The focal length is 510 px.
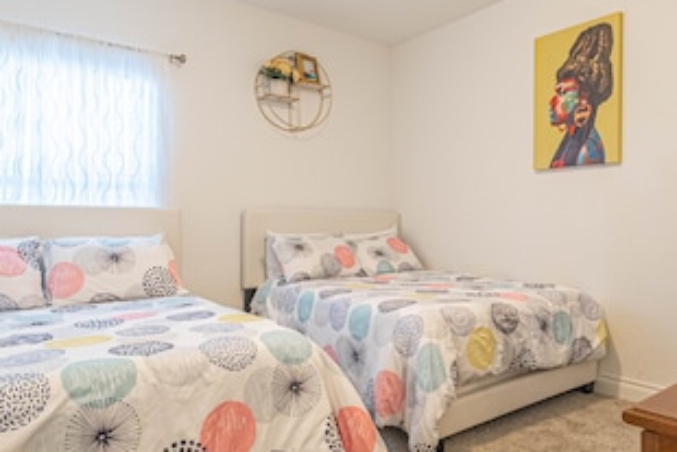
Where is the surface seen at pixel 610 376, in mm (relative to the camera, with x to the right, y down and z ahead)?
(1517, 831, 2662)

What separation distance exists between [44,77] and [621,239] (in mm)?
3211

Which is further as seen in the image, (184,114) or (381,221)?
(381,221)

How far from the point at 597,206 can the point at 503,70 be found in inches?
44.6

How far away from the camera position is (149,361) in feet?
4.96

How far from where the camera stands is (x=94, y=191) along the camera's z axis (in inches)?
122

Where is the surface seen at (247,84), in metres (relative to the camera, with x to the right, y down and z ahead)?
(-0.57, -0.96, 3.59)

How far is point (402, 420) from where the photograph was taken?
2.12 meters

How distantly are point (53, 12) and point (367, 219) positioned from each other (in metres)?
2.32

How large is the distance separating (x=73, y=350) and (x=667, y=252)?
2558 mm

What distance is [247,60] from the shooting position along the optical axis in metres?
3.59

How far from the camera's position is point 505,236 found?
3273 mm

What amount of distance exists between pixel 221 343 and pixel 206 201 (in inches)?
76.5

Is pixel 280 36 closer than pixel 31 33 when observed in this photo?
No

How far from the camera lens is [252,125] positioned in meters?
3.62

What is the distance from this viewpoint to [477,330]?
217 cm

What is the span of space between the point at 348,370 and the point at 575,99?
1.96 m

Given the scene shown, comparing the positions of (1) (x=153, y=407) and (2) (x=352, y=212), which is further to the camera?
(2) (x=352, y=212)

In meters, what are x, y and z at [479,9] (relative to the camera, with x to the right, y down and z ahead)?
(1.00, -1.50, 3.44)

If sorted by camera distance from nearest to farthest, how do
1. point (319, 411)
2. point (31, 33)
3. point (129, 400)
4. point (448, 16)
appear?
point (129, 400) → point (319, 411) → point (31, 33) → point (448, 16)

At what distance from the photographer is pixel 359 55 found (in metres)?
4.09

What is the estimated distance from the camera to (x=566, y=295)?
255 centimetres

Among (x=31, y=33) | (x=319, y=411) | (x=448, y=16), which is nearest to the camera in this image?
(x=319, y=411)
